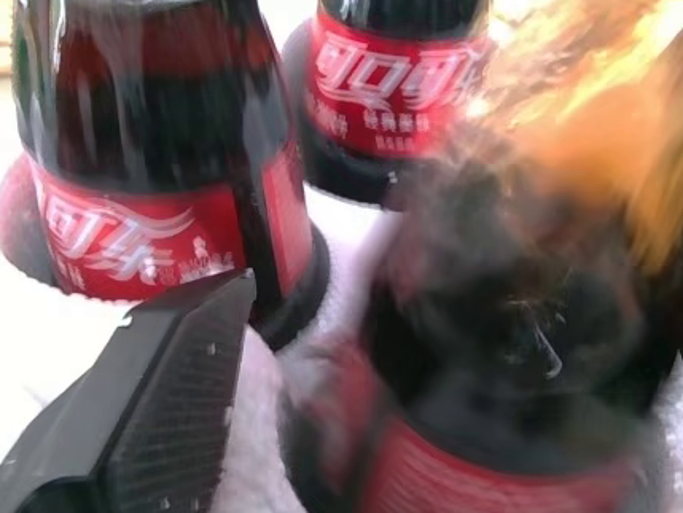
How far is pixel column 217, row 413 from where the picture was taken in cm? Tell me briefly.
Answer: Around 8.9 cm.
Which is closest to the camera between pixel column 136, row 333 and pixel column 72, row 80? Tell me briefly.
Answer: Pixel column 136, row 333, I think.
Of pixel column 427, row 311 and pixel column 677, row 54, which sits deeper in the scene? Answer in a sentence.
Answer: I'd go with pixel column 427, row 311.
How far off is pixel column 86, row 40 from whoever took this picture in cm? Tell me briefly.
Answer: Estimated at 10.8 cm.
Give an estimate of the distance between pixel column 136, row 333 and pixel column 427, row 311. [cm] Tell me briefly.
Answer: Estimated: 3.7 cm.
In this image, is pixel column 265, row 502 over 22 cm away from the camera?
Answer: nope
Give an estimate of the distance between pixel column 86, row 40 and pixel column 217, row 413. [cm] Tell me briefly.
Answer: Approximately 6.6 cm.
